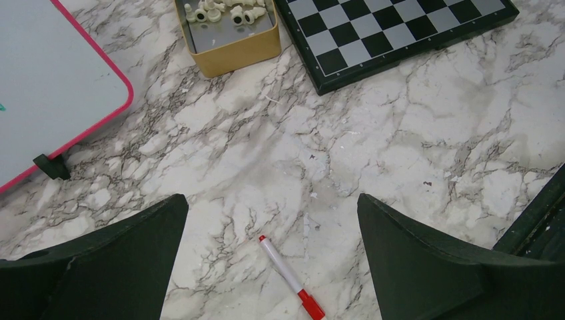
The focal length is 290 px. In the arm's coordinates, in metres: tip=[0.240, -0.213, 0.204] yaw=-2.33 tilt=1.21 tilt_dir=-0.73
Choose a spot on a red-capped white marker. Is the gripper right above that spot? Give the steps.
Red-capped white marker: at (308, 298)
Going straight down, the gripper lands at: (290, 234)
Offset right in the picture ≈ 0.018 m
Offset up in the picture ≈ -0.066 m
Picture right, in the arm's axes = (cos(yaw), sin(yaw)) = (cos(-2.33), sin(-2.33)) = (-0.688, -0.725)
Picture up, in the arm's axes = (-sin(yaw), cos(yaw)) = (0.725, -0.688)
Move = offset right × picture right + offset up × picture up = 0.018 × (-0.688, -0.725) + (-0.066) × (0.725, -0.688) = (-0.060, 0.032) m
Goal = tip + move = (0.240, -0.213) + (-0.060, 0.032) = (0.180, -0.181) m
Distance to move = √((-0.060)² + 0.032²) = 0.068 m
Lined up (within 0.02 m)? 0.068 ≥ 0.02, so no
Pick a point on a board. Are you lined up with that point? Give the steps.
Board: at (356, 36)
Going straight down, the gripper lands at: (290, 234)
Offset right in the picture ≈ 0.090 m
Offset up in the picture ≈ 0.248 m
Picture right, in the arm's axes = (cos(yaw), sin(yaw)) = (cos(-2.33), sin(-2.33)) = (-0.688, -0.725)
Picture up, in the arm's axes = (-sin(yaw), cos(yaw)) = (0.725, -0.688)
Move = offset right × picture right + offset up × picture up = 0.090 × (-0.688, -0.725) + 0.248 × (0.725, -0.688) = (0.118, -0.236) m
Goal = tip + move = (0.240, -0.213) + (0.118, -0.236) = (0.358, -0.449) m
Distance to move = √(0.118² + (-0.236)²) = 0.264 m
Lined up (within 0.02 m)? 0.264 ≥ 0.02, so no
